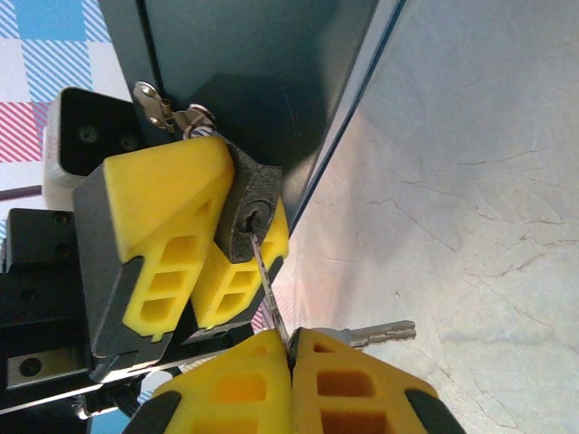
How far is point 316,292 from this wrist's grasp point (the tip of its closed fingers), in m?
0.289

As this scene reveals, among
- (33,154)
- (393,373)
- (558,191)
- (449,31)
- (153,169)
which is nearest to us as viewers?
(393,373)

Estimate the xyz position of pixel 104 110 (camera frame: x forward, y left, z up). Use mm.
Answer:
(163, 83, 50)

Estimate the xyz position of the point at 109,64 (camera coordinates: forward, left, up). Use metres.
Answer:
(0.550, 0.274, 0.240)

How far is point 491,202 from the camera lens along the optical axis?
0.148 meters

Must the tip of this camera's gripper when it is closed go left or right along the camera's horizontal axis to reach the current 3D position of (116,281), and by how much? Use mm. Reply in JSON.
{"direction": "left", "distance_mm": 44}

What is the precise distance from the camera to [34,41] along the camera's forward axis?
1.696ft

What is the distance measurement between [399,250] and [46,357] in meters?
0.183

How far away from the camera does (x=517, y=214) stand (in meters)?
0.137

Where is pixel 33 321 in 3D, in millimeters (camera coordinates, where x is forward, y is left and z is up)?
(116, 83, -34)

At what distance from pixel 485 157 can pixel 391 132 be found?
0.241 feet

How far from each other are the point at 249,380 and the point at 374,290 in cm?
19.6

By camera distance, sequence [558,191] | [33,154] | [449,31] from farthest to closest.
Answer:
[33,154]
[449,31]
[558,191]

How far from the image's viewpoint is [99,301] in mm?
97

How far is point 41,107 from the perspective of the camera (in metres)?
0.534

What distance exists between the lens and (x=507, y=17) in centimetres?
13.3

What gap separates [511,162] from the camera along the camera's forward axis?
0.451 ft

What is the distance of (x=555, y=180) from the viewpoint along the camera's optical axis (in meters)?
0.121

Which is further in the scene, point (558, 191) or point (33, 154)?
point (33, 154)

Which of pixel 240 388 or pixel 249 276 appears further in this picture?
pixel 249 276

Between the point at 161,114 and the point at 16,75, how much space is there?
0.545 m

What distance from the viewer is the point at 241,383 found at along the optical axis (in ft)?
0.237

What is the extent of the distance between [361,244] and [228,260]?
177 millimetres

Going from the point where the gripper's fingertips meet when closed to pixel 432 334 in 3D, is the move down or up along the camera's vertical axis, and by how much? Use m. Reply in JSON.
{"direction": "down", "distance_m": 0.029}

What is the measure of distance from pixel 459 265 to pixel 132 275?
0.146m

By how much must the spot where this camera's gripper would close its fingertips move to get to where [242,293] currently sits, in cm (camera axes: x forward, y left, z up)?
(3.5, 1.7, 0.8)
